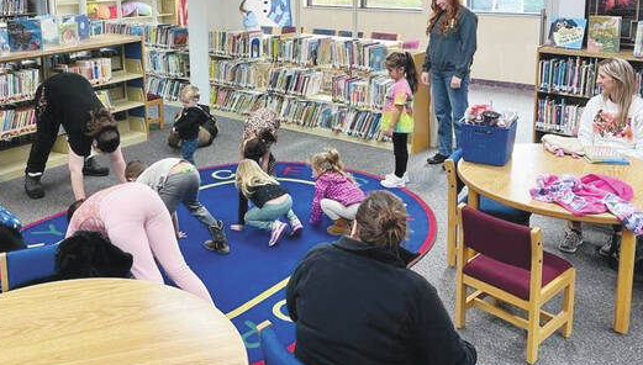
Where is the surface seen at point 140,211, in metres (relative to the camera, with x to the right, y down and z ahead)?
(-0.96, 0.15, 3.79)

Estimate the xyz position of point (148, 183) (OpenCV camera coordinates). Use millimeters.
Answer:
(-1174, 4, 4885)

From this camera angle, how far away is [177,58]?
9.95 m

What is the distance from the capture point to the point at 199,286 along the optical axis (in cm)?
403

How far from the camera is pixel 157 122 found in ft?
29.5

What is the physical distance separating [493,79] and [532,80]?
27.4 inches

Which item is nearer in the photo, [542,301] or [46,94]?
[542,301]

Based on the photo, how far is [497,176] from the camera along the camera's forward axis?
4.53 metres

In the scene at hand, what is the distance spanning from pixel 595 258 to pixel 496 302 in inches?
46.0

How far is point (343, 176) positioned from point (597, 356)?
229 centimetres

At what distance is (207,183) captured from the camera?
6853 millimetres

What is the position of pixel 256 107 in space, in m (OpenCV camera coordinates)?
(-0.83, -0.95, 9.17)

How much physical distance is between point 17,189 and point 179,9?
23.9 ft

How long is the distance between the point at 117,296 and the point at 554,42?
5056 millimetres

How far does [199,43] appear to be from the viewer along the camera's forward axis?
951 centimetres

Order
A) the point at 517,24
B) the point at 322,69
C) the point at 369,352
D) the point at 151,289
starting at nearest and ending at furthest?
the point at 369,352, the point at 151,289, the point at 322,69, the point at 517,24

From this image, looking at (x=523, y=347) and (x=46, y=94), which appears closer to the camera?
(x=523, y=347)

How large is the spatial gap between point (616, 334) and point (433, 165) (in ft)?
11.2

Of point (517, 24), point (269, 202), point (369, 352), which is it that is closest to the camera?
point (369, 352)

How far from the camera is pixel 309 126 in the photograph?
28.6 feet

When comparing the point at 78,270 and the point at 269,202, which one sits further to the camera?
the point at 269,202

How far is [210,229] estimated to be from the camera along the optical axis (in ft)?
17.2

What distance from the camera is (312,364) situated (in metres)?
2.59
